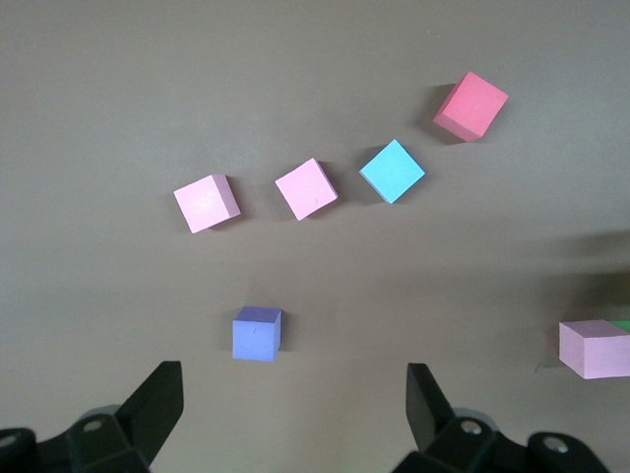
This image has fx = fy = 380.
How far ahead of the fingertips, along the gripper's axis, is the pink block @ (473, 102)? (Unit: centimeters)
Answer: 33.2 centimeters
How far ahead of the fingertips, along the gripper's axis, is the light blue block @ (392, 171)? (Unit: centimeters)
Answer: 34.3 centimeters
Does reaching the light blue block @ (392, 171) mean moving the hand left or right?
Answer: right
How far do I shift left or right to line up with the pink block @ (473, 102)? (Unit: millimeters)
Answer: right by 205 millimeters
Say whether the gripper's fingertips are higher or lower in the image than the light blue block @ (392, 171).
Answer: lower
